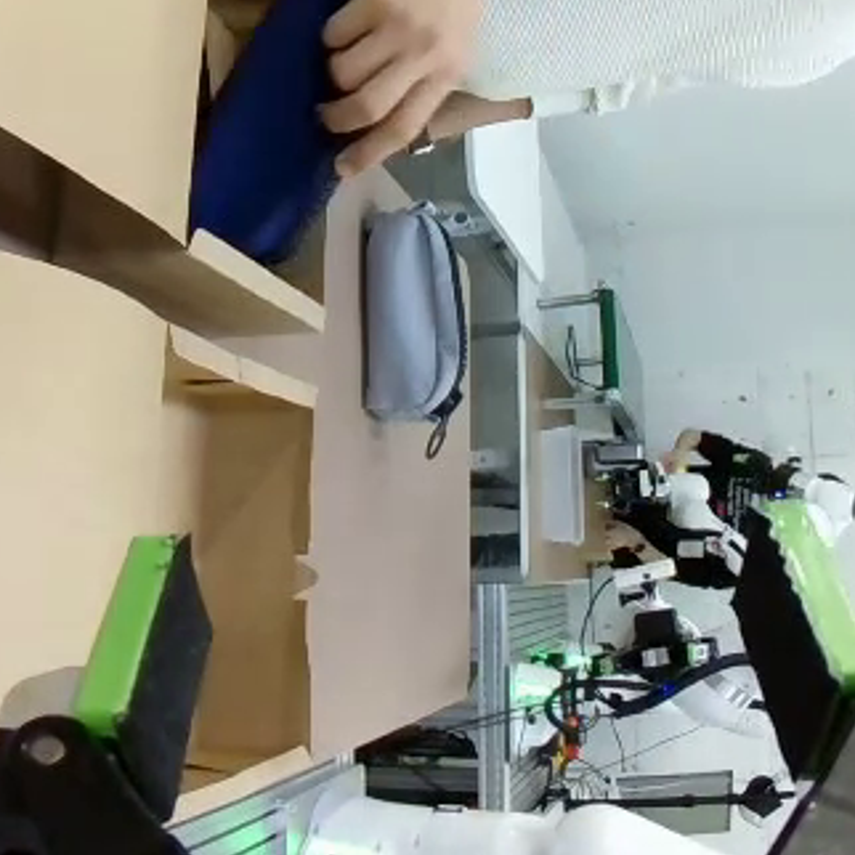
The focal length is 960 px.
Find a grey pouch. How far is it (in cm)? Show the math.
Position in the image: (418, 309)
Edge pixels: (415, 205), (415, 420)
Apparent size = 420 - 205 = 215 px
Actual size ≈ 22.1 cm
Distance = focal length * actual size / apparent size = 960 * 22.1 / 215 = 98.7 cm
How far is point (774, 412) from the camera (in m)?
3.675
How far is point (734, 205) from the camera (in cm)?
391.4
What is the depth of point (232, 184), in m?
0.554
